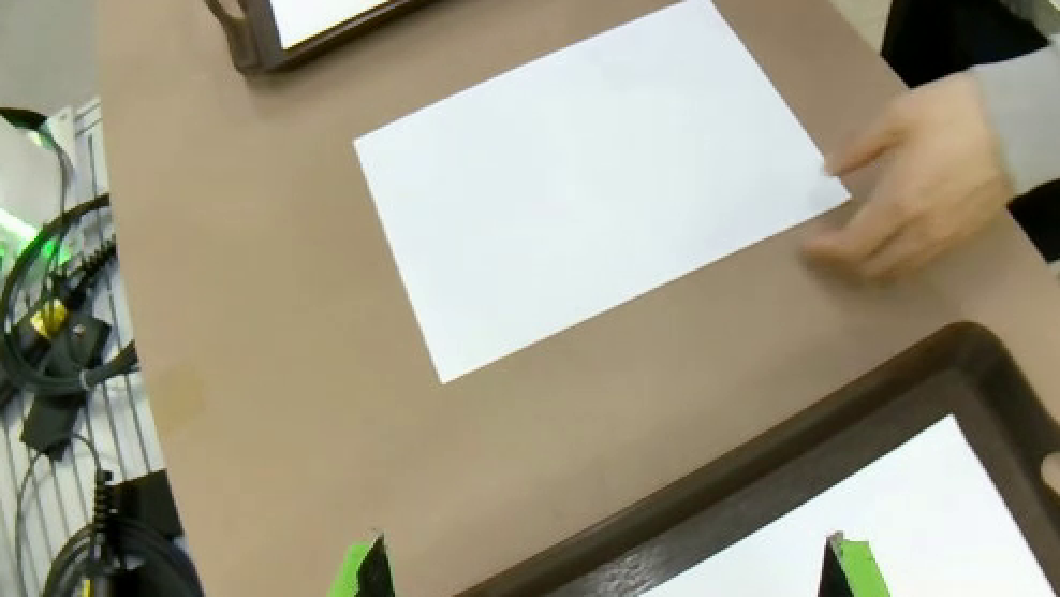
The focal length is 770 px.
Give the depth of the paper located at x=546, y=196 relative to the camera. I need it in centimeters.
51.9 centimeters.
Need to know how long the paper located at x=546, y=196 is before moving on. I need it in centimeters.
29.4 centimeters.
